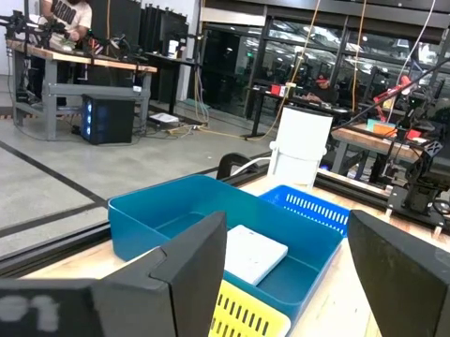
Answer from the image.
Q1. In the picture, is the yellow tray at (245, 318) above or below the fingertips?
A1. Below

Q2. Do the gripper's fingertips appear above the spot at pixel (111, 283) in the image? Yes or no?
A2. Yes

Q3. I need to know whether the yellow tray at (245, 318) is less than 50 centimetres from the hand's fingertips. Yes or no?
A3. Yes

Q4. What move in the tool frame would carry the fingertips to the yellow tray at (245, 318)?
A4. Left 2.6 centimetres; down 16.1 centimetres; forward 11.3 centimetres

